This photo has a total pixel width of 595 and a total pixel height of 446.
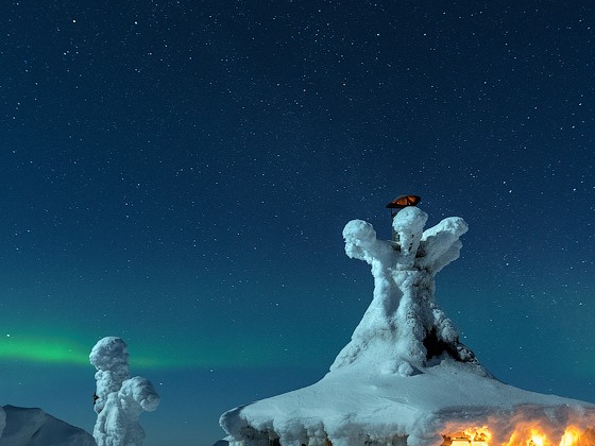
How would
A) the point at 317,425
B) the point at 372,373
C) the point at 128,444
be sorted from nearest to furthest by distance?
the point at 317,425
the point at 372,373
the point at 128,444

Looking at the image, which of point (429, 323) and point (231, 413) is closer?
point (231, 413)

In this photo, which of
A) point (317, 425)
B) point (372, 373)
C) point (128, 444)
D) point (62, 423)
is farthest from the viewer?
point (128, 444)

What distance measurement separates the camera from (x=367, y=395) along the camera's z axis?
14.4 meters

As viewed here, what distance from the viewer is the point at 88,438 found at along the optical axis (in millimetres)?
11533

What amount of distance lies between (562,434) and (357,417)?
6.03 m

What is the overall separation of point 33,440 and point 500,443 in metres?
10.9

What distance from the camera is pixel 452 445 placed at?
1481cm

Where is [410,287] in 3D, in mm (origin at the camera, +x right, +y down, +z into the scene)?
(4057, 2325, 18966)

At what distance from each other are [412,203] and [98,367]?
19421 millimetres

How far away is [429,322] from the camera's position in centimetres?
1871

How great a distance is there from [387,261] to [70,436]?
12.0m

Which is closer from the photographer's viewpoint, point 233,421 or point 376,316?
point 233,421

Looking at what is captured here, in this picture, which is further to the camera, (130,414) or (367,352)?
(130,414)

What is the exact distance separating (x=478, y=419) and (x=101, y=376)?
22.6 m

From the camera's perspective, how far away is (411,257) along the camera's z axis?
19.7 meters

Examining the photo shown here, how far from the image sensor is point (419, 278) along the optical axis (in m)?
19.4

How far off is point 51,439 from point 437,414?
8532 millimetres

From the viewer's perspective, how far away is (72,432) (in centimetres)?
1130

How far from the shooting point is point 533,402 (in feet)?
46.6

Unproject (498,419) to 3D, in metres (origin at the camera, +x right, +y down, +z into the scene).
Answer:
(5.19, 5.09, 13.38)

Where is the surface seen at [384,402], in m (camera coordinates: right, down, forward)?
(2.26, 4.69, 13.70)

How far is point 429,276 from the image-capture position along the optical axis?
64.7 feet
